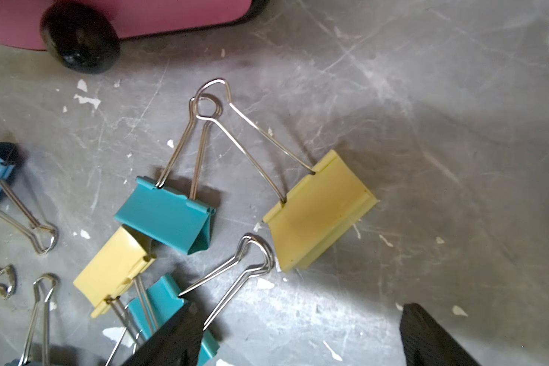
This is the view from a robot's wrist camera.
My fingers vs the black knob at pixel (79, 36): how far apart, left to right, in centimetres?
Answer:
Left by 10.3cm
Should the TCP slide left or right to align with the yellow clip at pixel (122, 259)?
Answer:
Left
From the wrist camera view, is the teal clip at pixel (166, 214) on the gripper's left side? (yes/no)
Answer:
Yes
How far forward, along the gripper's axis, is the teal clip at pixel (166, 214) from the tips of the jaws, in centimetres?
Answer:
5.3cm
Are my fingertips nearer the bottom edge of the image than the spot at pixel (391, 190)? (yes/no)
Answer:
Yes
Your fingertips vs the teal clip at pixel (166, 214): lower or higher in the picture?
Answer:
Lower
